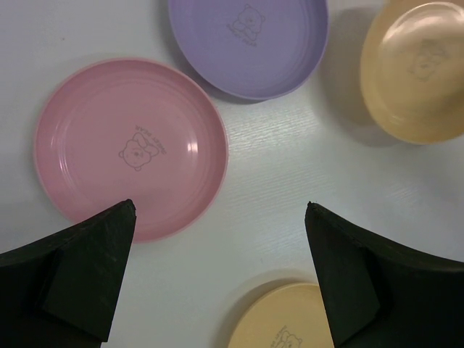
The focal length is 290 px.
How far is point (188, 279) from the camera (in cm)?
35.3
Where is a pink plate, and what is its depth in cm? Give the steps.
Location: (129, 130)
Endpoints: (41, 118), (223, 176)
Size in the image = sqrt((223 - 41)^2 + (176 - 118)^2) = 191 px
Physical size: about 19.7 cm
Depth = focal length * physical size / size in the image = 290 * 19.7 / 191 = 29.9 cm
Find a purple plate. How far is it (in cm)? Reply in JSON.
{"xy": [255, 48], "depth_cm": 35.5}
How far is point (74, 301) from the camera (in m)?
0.090
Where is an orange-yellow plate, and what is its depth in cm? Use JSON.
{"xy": [288, 318], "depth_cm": 39.4}
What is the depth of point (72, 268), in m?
0.088
